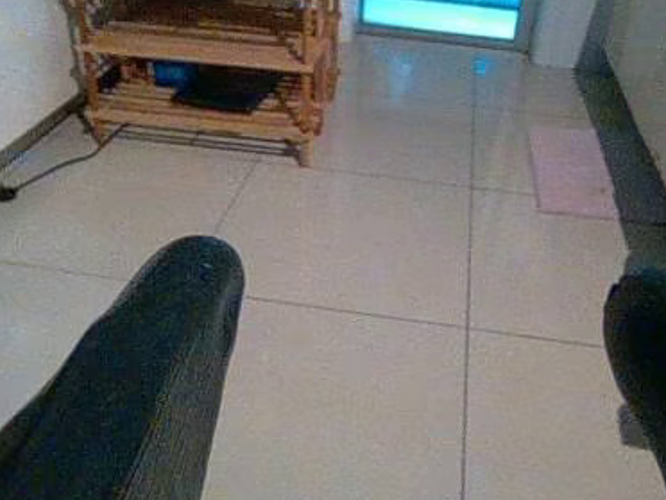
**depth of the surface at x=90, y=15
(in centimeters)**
approx. 168.6 cm

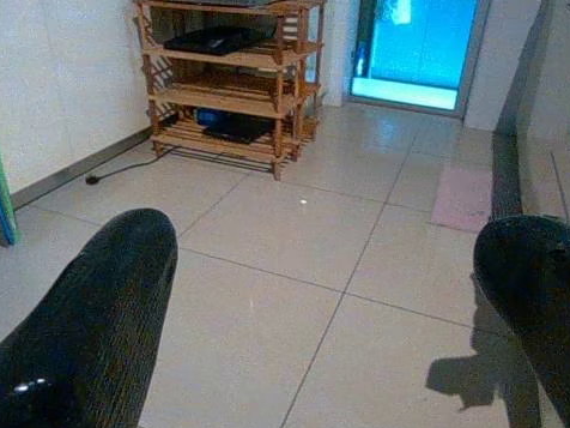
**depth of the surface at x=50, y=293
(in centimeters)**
approx. 7.3 cm

